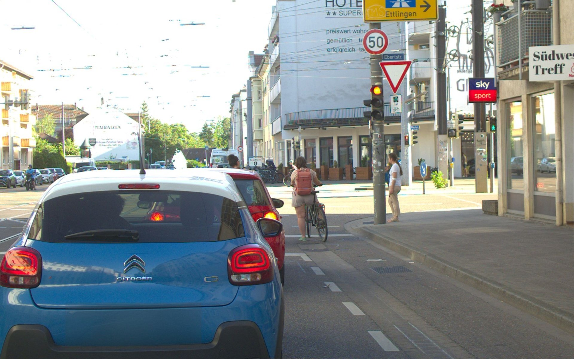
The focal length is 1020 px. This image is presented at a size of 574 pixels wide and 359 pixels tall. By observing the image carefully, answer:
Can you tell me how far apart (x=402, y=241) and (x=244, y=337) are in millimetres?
12776

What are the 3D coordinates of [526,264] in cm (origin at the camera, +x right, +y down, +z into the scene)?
(316, 116, 1340)

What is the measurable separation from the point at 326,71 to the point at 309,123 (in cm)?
391

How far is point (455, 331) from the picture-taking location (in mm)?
9344

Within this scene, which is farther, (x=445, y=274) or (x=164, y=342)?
(x=445, y=274)

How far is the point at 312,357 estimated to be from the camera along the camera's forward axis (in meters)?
8.14

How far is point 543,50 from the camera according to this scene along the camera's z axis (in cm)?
1781

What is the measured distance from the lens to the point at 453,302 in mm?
11163

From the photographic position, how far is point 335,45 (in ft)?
243

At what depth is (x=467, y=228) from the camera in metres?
19.8

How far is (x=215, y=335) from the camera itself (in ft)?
18.2

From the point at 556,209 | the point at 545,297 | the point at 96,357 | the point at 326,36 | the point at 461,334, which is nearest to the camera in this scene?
the point at 96,357

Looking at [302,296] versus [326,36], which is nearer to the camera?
[302,296]

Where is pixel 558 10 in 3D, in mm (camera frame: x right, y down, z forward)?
(5081, -3045, 19025)

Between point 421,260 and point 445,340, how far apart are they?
6.88 m

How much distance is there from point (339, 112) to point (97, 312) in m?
68.9

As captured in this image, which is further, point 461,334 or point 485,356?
point 461,334

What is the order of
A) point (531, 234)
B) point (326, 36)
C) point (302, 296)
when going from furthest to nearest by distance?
point (326, 36), point (531, 234), point (302, 296)

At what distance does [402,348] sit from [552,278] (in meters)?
3.89

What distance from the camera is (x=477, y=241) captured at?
1694 cm

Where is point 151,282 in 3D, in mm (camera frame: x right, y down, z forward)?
(-730, 577, 5588)

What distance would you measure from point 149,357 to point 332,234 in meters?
16.3

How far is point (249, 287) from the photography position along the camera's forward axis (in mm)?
5746
